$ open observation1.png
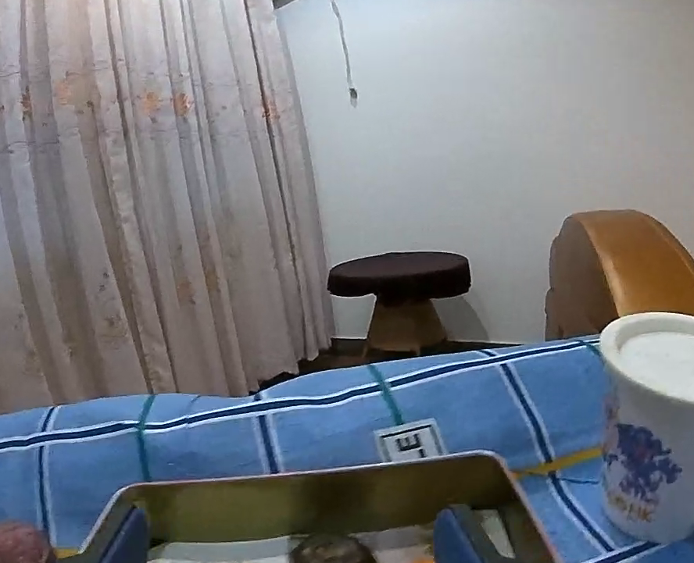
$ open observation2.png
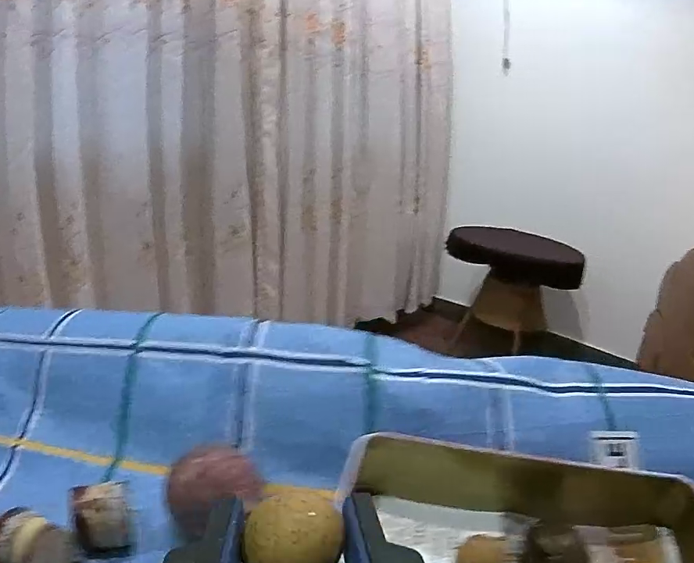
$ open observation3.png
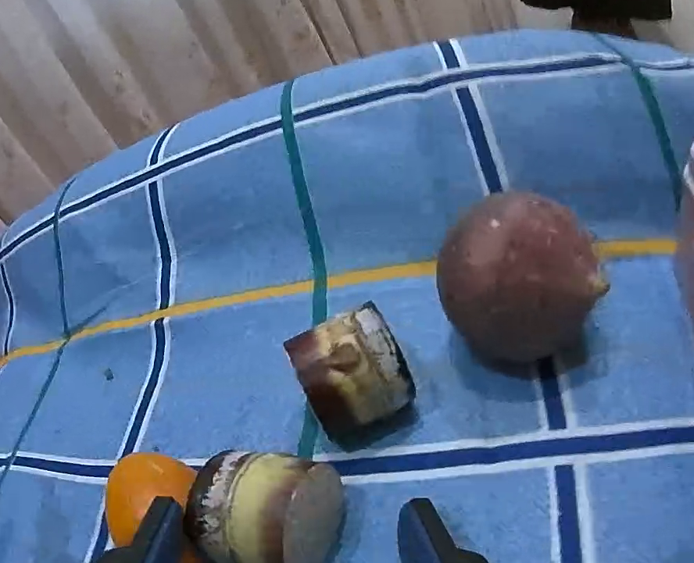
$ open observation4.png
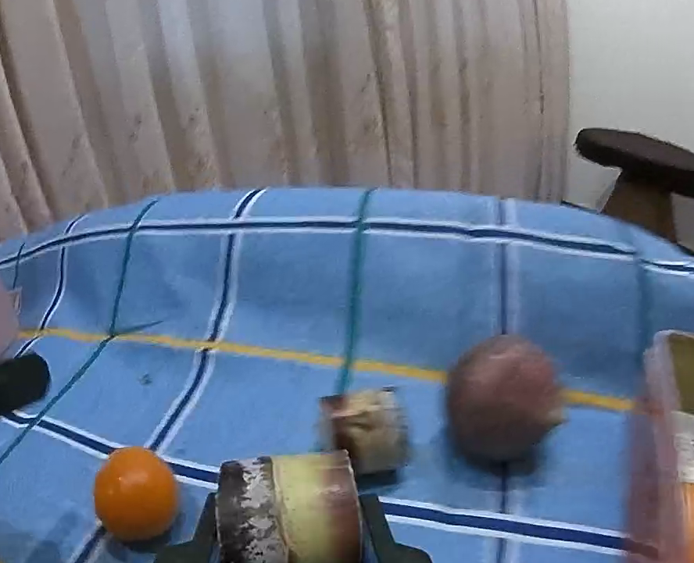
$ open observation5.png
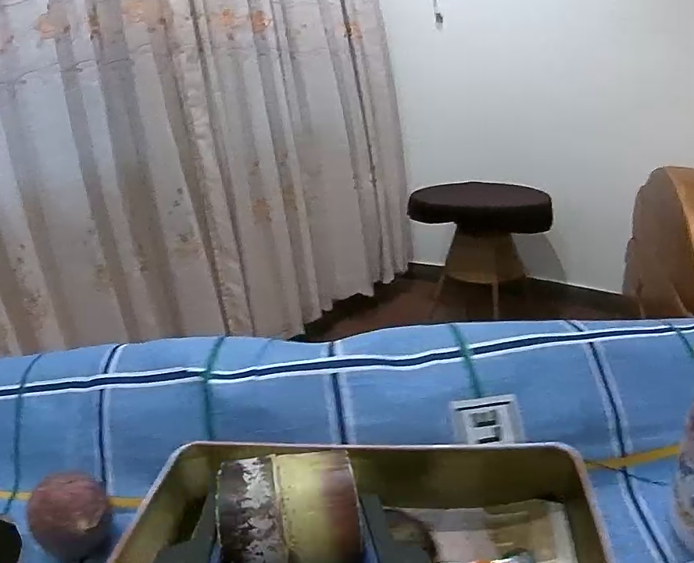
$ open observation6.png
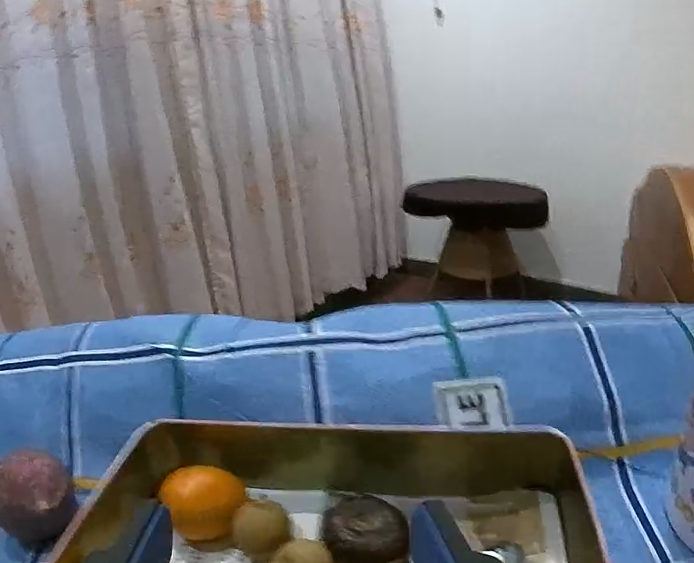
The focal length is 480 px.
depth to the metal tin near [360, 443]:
8.1 inches
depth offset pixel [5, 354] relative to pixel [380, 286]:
-81.7 inches
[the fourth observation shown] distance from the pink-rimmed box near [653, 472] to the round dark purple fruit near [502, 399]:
2.6 inches
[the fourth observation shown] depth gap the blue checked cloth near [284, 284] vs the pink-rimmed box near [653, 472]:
5.0 inches
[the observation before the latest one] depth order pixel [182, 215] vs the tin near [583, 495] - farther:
pixel [182, 215]
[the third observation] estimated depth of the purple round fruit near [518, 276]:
4.8 inches
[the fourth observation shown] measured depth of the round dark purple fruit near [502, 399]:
6.5 inches
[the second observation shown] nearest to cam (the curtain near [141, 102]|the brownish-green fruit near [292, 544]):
the brownish-green fruit
